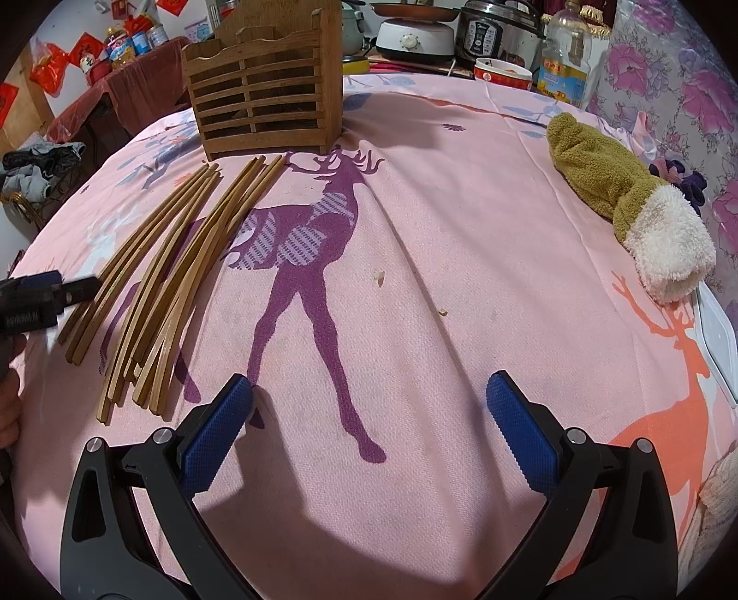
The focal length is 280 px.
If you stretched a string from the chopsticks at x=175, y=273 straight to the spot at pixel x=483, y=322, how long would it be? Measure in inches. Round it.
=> About 7 inches.
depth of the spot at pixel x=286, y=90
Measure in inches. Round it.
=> About 8 inches.
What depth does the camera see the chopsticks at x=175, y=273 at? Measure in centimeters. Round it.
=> About 14 centimeters.
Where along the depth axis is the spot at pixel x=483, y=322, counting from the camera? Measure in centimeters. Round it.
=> About 12 centimeters.
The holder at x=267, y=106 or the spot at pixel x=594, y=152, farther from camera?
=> The holder at x=267, y=106.
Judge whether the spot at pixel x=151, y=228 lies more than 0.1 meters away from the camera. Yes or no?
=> Yes.
